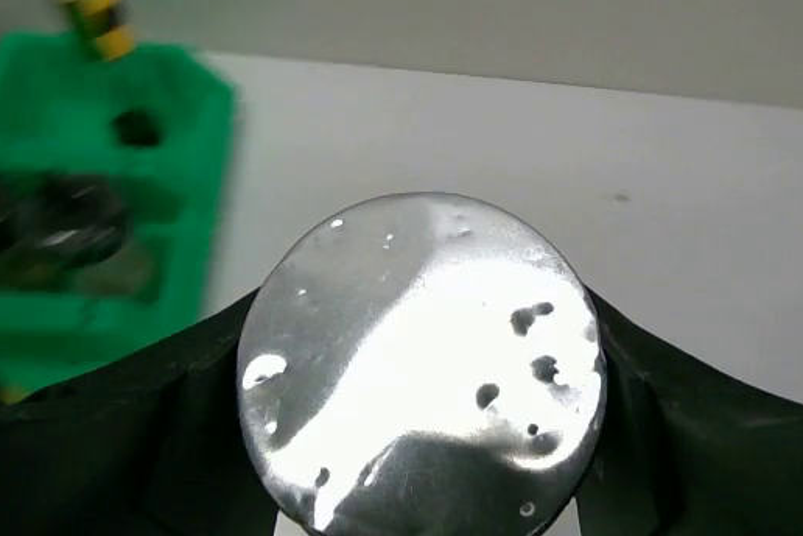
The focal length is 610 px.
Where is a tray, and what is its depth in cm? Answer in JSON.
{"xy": [178, 119], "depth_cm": 55.2}
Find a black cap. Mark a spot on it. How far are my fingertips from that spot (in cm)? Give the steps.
Where the fingertips would meet: at (432, 286), depth ≈ 14.9 cm
Black cap: at (80, 217), depth ≈ 39.0 cm
Forward = object depth - fingertip depth = 39.0 - 14.9 = 24.1 cm
Right of the fingertips ≈ -23.7 cm
Down from the fingertips ≈ -1.7 cm
Total distance = sqrt(forward^2 + right^2 + down^2) = sqrt(24.1^2 + (-23.7)^2 + (-1.7)^2) = 33.8 cm
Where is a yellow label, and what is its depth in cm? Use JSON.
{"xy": [94, 5], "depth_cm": 42.5}
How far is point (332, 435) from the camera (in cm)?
8.6
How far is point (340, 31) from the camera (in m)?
0.602
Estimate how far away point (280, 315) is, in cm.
9.5
